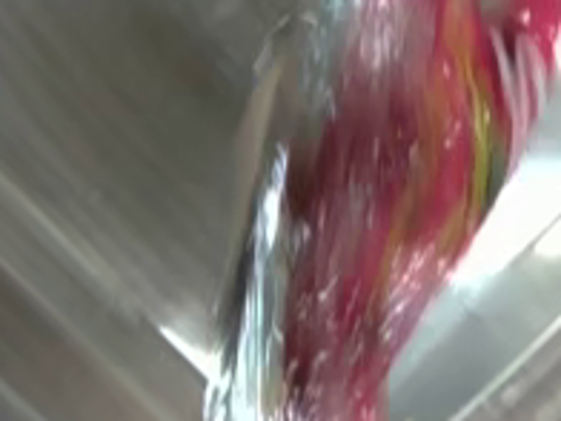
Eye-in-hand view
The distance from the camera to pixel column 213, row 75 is 27.9 centimetres.
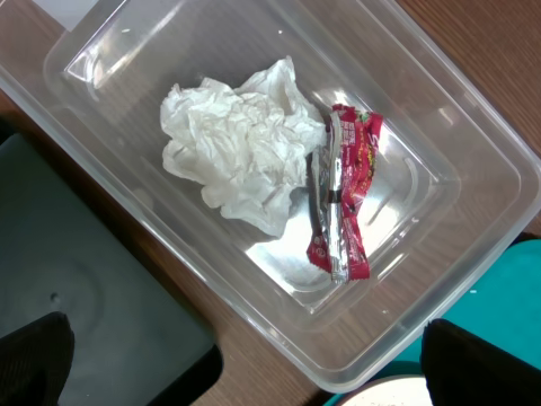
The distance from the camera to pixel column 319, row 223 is 29.3 centimetres.
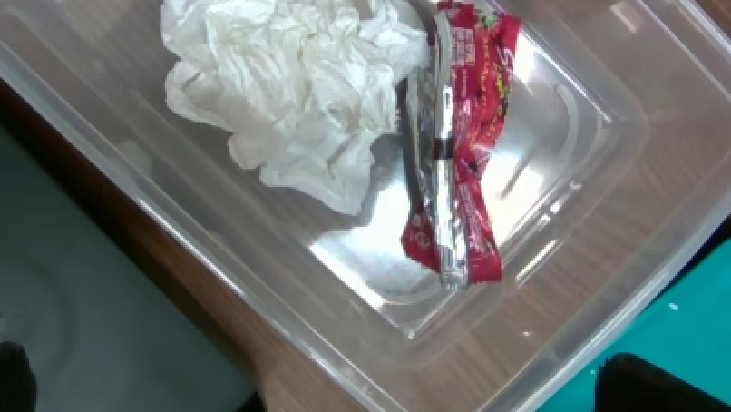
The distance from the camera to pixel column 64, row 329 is 31.1 centimetres.
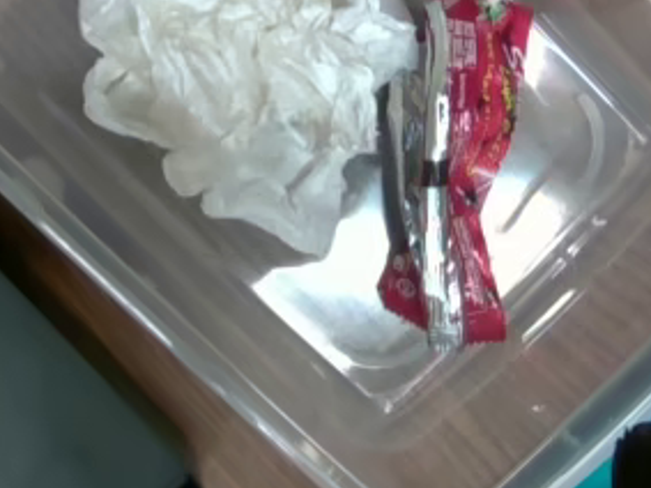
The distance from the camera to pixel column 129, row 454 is 32.3 centimetres.
